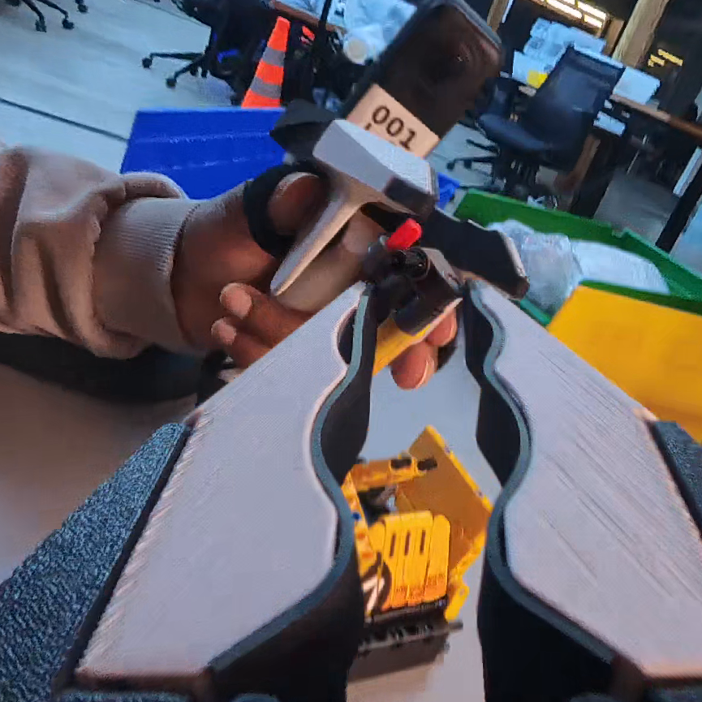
camera proximity the point at x=456, y=372 vs the point at x=553, y=191: point at x=456, y=372
the point at x=135, y=432 range from camera (m): 0.375
the point at x=566, y=549 camera distance (m): 0.072
closer: the point at x=316, y=198 or the point at x=27, y=40: point at x=316, y=198
the point at x=508, y=449 camera range (m): 0.098
the point at x=553, y=191 ↔ the point at x=27, y=40 distance (m): 3.433
